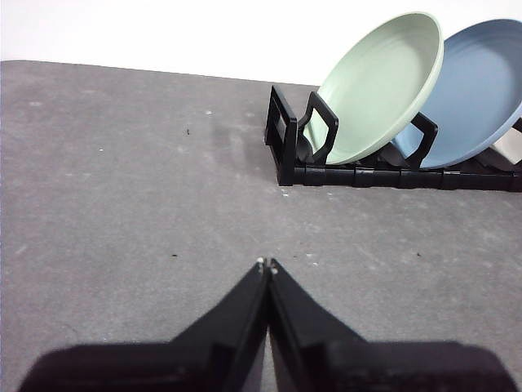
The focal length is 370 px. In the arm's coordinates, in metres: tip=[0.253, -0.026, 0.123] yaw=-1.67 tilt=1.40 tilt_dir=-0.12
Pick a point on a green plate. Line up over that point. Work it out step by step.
Green plate: at (381, 86)
Where the gripper would land: below the picture
Error right in the picture ~ 0.141 m
Error up in the picture ~ 0.360 m
Picture right, in the arm's axes = (cos(yaw), sin(yaw)) = (cos(-1.67), sin(-1.67)) = (-0.099, -0.995)
Picture up, in the arm's axes = (-sin(yaw), cos(yaw)) = (0.995, -0.099)
Move = error right * picture right + error up * picture up = 0.141 * (-0.099, -0.995) + 0.360 * (0.995, -0.099) = (0.344, -0.176) m
New position = tip + move = (0.253, -0.026) + (0.344, -0.176) = (0.597, -0.202) m
Length of the move = sqrt(0.344**2 + (-0.176)**2) = 0.386 m
Lined up to begin with (within 0.02 m)? 0.386 >= 0.02, so no
